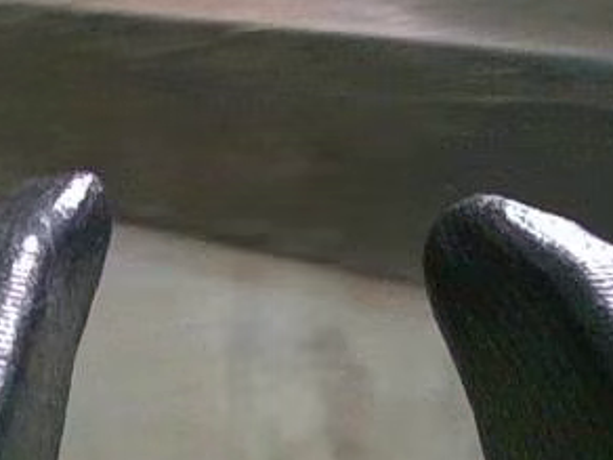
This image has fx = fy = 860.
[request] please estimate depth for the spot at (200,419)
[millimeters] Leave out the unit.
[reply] 370
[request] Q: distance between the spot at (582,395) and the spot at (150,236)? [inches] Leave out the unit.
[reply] 8.5
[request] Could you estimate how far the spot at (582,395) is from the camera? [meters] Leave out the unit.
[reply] 0.073
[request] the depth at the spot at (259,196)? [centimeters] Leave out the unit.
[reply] 24.6
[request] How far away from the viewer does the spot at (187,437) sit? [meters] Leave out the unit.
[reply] 0.383
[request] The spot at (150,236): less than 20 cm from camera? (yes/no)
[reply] No.
